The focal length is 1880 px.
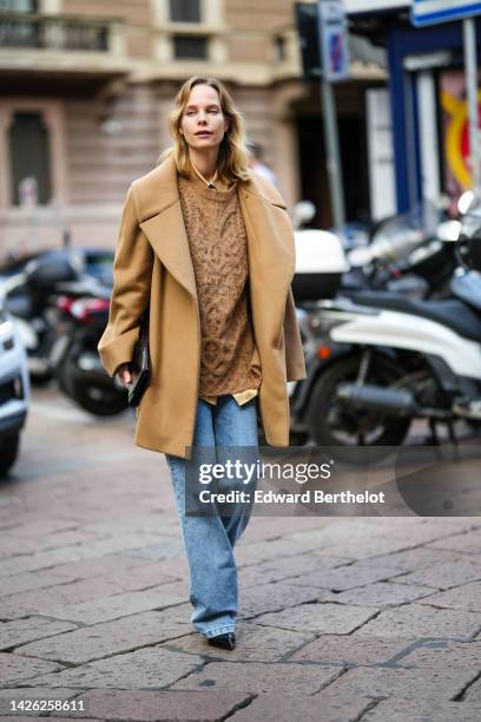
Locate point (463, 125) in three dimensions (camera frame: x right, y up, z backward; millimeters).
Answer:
(2012, 2118, -16883)

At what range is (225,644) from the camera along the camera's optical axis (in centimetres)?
559

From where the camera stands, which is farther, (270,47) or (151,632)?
(270,47)

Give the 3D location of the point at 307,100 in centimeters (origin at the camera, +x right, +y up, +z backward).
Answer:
(139, 543, -3917)

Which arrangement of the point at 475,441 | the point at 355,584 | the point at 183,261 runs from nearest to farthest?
the point at 183,261
the point at 355,584
the point at 475,441

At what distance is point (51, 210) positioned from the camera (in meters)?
36.3

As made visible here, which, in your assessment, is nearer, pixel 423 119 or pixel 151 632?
pixel 151 632

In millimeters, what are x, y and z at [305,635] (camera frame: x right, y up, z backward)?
(202, -845, -5779)

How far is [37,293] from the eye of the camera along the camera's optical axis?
16456 millimetres

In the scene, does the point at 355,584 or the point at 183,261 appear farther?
the point at 355,584

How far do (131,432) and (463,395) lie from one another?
403 cm

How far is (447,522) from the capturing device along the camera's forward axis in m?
8.16

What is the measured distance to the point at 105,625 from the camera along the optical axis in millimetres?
6063

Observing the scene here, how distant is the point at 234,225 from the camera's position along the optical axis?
5648 millimetres

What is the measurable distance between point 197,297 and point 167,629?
1135mm

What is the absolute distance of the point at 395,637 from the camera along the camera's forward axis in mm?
5686

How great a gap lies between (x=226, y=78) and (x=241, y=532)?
33.5m

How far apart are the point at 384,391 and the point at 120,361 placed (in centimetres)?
422

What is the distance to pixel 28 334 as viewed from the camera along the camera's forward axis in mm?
16774

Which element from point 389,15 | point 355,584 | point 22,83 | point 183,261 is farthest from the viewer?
point 22,83

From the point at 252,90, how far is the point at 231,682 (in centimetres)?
3486

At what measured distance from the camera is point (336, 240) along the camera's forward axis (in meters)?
9.38

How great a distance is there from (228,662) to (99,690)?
1.60ft
